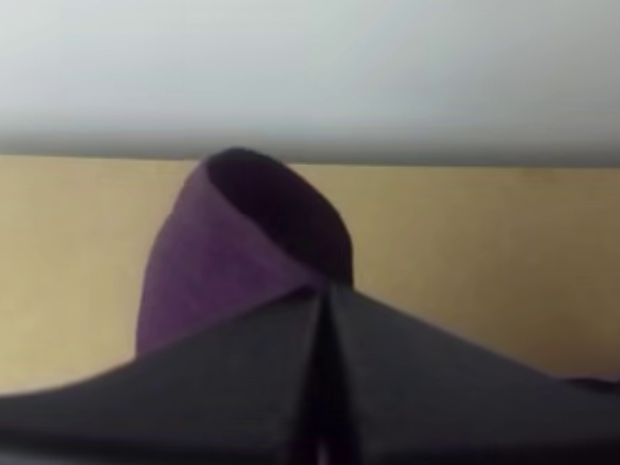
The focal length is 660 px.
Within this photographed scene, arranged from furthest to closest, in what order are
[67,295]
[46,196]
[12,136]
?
[12,136] > [46,196] > [67,295]

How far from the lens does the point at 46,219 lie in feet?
1.628

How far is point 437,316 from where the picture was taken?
477 millimetres

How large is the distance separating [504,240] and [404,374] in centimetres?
50.1

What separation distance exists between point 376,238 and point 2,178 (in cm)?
31.7

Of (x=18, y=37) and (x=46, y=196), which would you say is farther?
(x=18, y=37)

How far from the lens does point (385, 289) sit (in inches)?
19.25

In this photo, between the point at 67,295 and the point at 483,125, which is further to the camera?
the point at 483,125

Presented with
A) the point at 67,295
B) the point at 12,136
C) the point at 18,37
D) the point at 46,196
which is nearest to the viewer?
the point at 67,295

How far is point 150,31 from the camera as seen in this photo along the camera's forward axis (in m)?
0.595

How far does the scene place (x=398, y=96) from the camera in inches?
26.27

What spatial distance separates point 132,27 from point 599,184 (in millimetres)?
481

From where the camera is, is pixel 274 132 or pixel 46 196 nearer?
pixel 46 196

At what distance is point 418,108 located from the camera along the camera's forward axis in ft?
2.227

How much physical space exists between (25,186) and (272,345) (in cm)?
50.5

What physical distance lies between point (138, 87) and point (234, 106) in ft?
0.328

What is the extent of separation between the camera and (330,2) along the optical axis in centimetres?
58.7

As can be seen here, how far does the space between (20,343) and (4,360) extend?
17mm

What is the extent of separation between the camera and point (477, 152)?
0.727 meters

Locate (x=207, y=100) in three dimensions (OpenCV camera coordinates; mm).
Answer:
(-104, -132, 654)

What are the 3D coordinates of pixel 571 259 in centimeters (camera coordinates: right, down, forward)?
(22.1, 2.8, 53.2)

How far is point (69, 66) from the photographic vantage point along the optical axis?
614 mm

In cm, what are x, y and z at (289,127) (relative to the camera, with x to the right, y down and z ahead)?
(-2.1, -11.0, 68.5)
